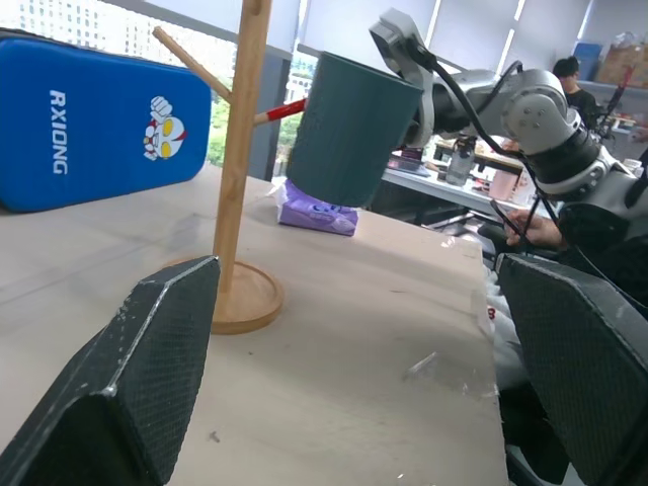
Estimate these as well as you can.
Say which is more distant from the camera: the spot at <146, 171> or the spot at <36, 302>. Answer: It would be the spot at <146, 171>.
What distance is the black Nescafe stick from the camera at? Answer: I can't find the black Nescafe stick in this picture.
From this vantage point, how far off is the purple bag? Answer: The purple bag sits about 57.1 cm away.
